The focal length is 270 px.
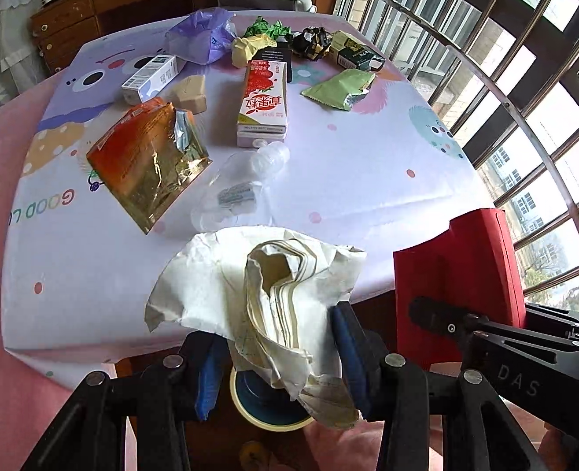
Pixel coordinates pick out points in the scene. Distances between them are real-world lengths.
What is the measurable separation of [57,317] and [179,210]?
16.1 centimetres

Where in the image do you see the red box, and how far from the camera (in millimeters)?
[460, 272], 124 millimeters

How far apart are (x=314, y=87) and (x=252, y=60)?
95mm

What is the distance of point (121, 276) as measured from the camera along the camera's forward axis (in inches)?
7.97

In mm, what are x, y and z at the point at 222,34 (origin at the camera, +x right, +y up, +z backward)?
(-94, 296, -310)

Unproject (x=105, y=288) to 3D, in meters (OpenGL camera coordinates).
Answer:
(-0.160, -0.046, -0.195)

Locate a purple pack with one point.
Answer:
[200,38]

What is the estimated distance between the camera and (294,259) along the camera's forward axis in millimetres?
99

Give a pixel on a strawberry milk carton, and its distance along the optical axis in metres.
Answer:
[264,102], 0.270 metres

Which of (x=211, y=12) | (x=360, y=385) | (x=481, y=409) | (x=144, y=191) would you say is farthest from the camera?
(x=211, y=12)

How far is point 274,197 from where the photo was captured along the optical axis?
255mm

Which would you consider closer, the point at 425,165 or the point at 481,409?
the point at 481,409

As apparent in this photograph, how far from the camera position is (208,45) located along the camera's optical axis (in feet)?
0.964

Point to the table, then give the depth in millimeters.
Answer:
(359, 171), 288 millimeters

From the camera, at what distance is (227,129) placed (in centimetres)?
28.9

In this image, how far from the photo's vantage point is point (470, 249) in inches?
4.81

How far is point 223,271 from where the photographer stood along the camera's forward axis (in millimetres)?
97

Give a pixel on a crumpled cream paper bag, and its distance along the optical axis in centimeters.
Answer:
(271, 276), 10.0 centimeters

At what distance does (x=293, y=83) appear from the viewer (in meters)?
0.349

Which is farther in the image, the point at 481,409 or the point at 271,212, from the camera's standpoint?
the point at 271,212

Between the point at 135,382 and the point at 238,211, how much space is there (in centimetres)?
18.1

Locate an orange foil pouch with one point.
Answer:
(147,157)

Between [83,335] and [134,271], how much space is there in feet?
0.257
